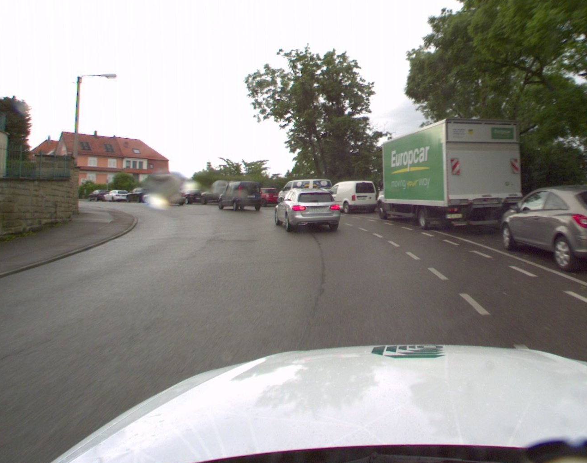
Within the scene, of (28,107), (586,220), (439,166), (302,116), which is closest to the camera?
(586,220)

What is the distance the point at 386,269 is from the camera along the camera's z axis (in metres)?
7.89

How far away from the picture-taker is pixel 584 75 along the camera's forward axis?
1427cm

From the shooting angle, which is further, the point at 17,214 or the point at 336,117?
the point at 336,117

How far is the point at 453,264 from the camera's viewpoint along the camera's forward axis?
26.3 feet

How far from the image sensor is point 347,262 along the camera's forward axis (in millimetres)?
8943

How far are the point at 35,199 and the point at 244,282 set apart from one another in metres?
12.1

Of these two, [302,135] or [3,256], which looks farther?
[302,135]

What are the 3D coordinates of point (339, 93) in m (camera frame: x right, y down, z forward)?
(3.61, -10.29, 32.43)

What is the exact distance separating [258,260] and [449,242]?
4.76 meters

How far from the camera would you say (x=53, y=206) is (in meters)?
18.9

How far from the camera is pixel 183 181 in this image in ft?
176

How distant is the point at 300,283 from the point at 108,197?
56867mm

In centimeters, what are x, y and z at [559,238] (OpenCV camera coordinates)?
(468, 19, 688)

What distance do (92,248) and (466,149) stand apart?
10863 mm

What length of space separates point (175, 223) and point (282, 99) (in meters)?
20.0

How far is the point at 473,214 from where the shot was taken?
40.7 ft

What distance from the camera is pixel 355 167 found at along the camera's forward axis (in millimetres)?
33539

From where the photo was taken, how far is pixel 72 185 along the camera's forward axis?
22.2 m

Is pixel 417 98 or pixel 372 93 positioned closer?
pixel 417 98

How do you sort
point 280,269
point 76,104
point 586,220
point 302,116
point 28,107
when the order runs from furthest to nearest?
point 28,107, point 302,116, point 76,104, point 280,269, point 586,220

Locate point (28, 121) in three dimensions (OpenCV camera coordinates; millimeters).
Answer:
(-19059, -8460, 37916)

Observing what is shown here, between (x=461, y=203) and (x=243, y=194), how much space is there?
1769 cm
